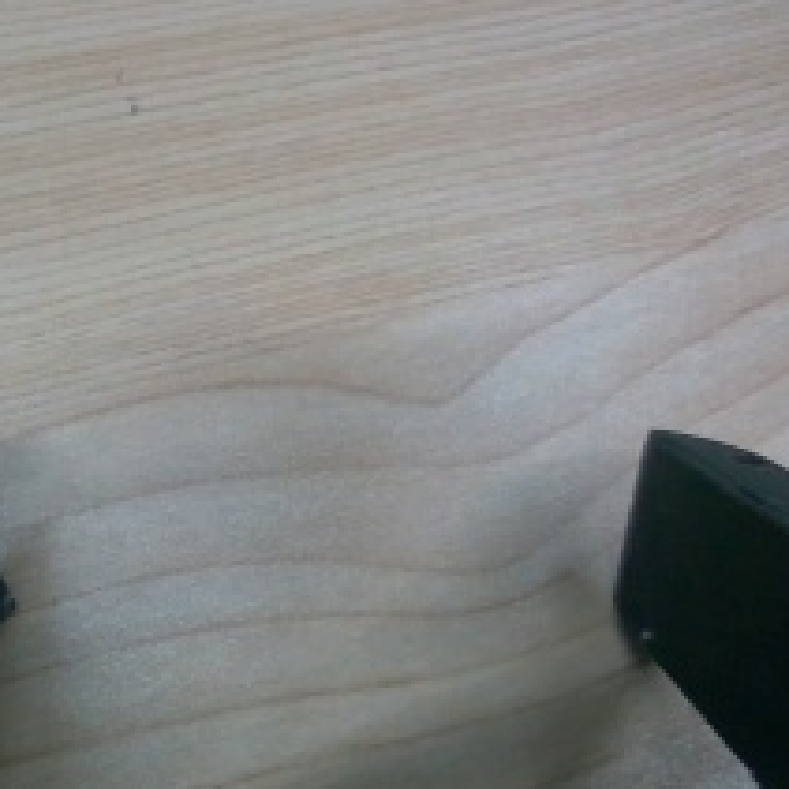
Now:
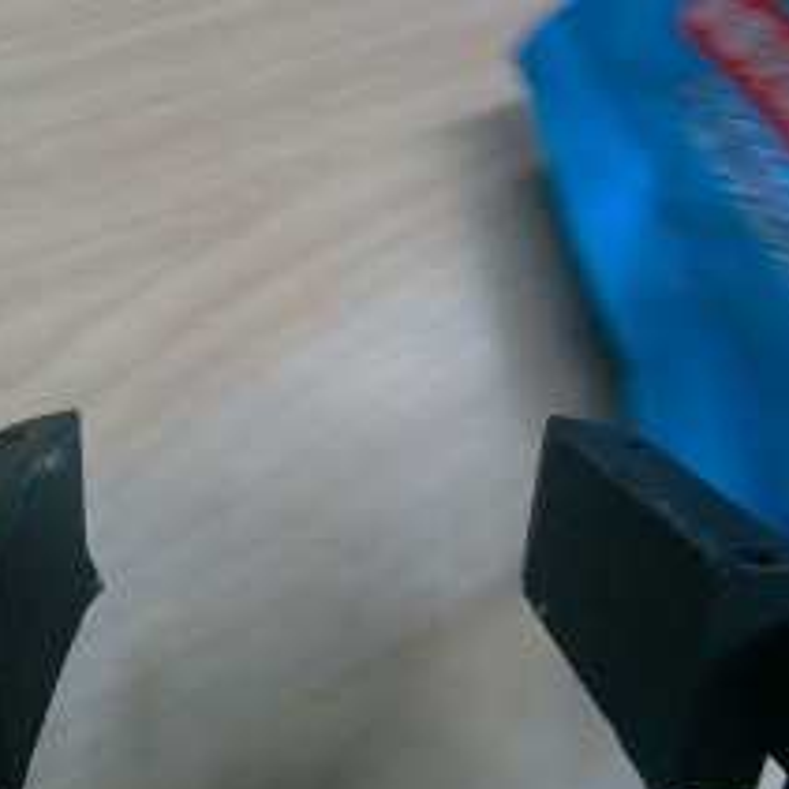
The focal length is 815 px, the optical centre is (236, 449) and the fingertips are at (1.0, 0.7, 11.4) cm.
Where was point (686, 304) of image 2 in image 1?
out of view
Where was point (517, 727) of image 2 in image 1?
out of view
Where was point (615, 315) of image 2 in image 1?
out of view
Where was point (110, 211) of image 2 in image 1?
[543, 191]
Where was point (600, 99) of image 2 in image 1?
out of view
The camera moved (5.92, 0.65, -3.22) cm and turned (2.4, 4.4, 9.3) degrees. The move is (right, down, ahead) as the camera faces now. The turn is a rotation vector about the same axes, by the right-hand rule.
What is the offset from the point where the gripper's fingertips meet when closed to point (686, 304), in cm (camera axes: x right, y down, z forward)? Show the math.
Match in image 1: out of view, so can't triangulate
Estimated depth: about 12.9 cm
Right of the camera = (x - centre x) * depth / focal length = (686 - 236) * 12.9 / 815 = 7.1 cm
Down from the camera = (y - centre y) * depth / focal length = (304 - 449) * 12.9 / 815 = -2.3 cm
Offset = (right, down, depth) - fingertips = (7.1, -2.3, 12.9) - (1.0, 0.7, 11.4) = (6.1, -3.0, 1.5) cm
Is that point where the fingertips would close? no
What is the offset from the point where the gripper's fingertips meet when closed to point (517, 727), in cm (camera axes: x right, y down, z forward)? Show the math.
Match in image 1: out of view, so can't triangulate
Estimated depth: about 11.9 cm
Right of the camera = (x - centre x) * depth / focal length = (517 - 236) * 11.9 / 815 = 4.1 cm
Down from the camera = (y - centre y) * depth / focal length = (727 - 449) * 11.9 / 815 = 4.1 cm
Offset = (right, down, depth) - fingertips = (4.1, 4.1, 11.9) - (1.0, 0.7, 11.4) = (3.1, 3.4, 0.5) cm
Is that point where the fingertips would close? no
